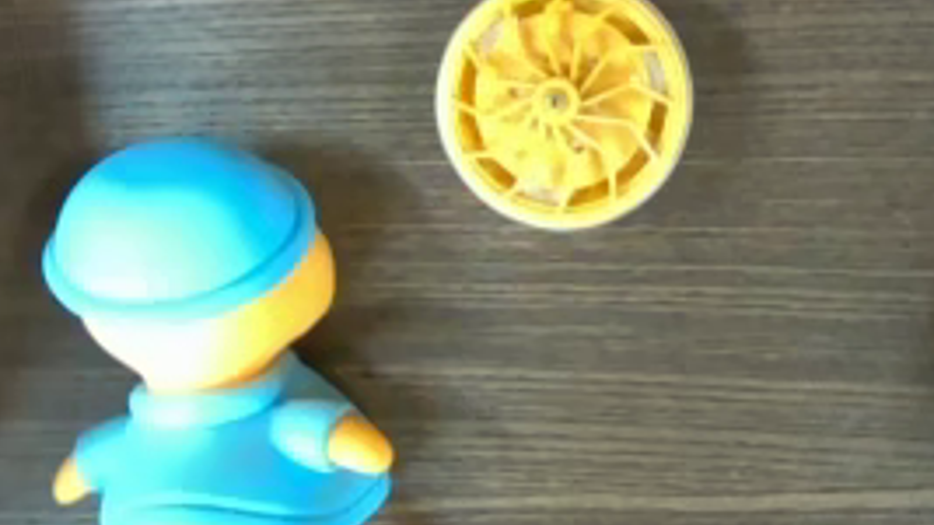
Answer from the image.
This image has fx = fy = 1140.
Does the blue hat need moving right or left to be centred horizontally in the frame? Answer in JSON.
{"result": "right"}
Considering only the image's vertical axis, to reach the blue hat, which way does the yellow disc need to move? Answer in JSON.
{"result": "down"}
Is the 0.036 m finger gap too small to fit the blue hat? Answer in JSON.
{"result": true}
